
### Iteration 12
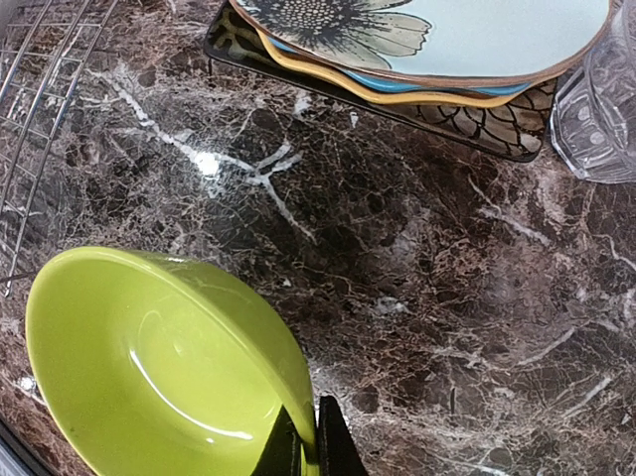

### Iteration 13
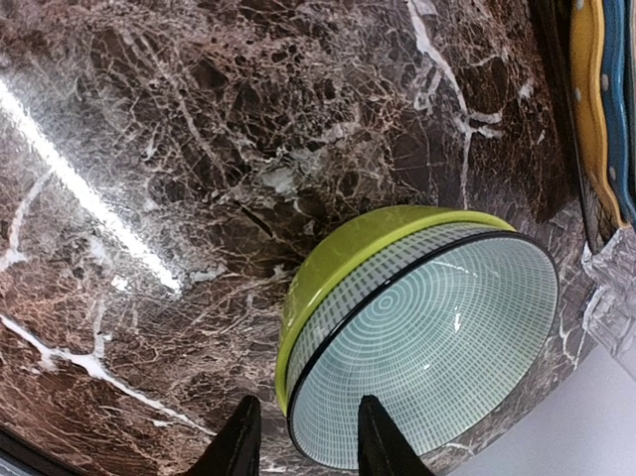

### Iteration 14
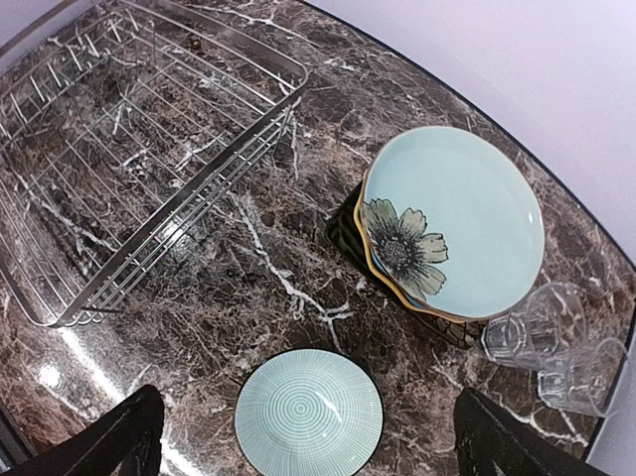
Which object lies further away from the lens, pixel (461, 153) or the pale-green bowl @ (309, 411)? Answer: Pixel (461, 153).
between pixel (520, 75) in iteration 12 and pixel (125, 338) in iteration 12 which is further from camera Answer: Pixel (125, 338) in iteration 12.
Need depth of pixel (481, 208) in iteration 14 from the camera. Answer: Approx. 0.308 metres.
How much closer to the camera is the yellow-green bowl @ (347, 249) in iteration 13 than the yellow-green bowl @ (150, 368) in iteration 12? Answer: 0.032 metres.
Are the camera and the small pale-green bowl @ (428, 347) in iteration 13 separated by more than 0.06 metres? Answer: Yep.
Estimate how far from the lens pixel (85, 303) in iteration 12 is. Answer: Approx. 0.107 metres.
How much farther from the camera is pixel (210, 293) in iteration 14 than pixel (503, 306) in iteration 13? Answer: 0.190 metres.
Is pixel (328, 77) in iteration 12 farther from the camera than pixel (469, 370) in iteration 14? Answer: Nope.
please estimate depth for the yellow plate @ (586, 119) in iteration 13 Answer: Approx. 0.118 metres.
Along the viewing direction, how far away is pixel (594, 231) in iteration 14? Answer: Approx. 0.394 metres.
